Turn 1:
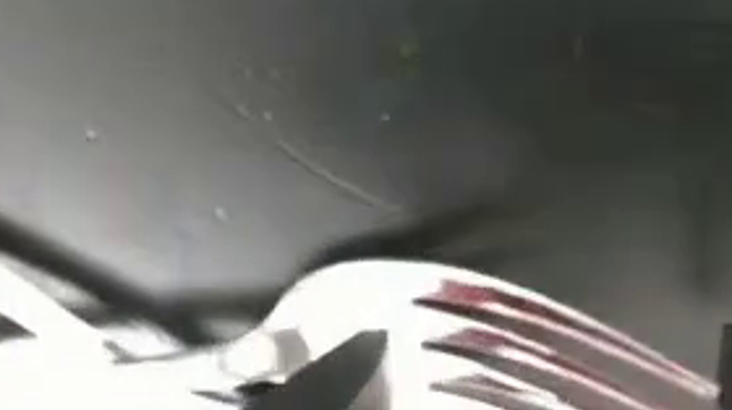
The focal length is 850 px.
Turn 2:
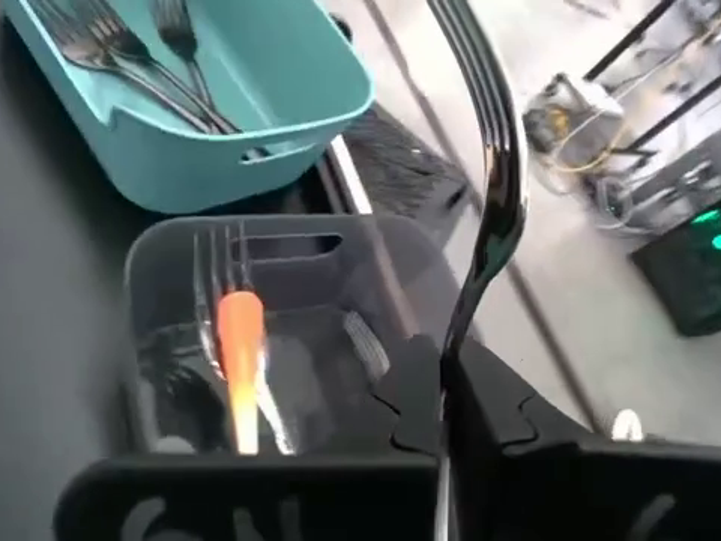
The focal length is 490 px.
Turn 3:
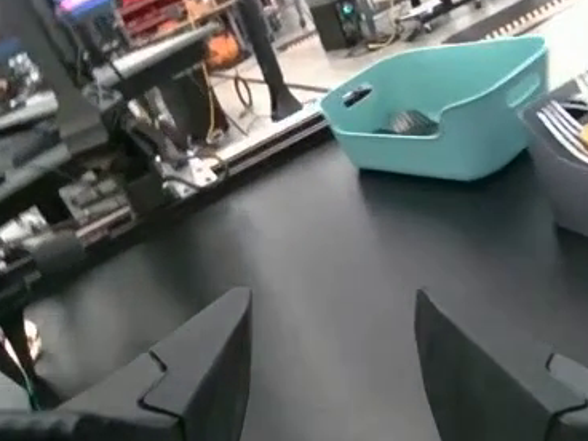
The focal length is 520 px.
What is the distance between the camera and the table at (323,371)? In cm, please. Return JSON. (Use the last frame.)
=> {"answer_cm": 32.7}
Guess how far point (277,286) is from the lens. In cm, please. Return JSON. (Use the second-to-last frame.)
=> {"answer_cm": 23.4}
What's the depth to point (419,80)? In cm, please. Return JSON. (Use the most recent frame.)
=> {"answer_cm": 59.0}
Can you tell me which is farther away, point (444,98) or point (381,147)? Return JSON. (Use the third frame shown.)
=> {"answer": "point (444,98)"}
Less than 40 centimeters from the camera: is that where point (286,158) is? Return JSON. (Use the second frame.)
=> {"answer": true}
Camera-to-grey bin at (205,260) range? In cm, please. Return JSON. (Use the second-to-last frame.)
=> {"answer_cm": 18.8}
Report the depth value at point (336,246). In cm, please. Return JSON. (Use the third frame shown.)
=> {"answer_cm": 45.4}
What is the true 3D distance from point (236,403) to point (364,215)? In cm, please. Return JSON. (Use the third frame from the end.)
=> {"answer_cm": 4.2}
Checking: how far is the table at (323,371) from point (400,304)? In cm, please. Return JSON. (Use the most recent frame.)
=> {"answer_cm": 7.2}
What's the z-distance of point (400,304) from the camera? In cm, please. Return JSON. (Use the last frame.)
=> {"answer_cm": 35.5}
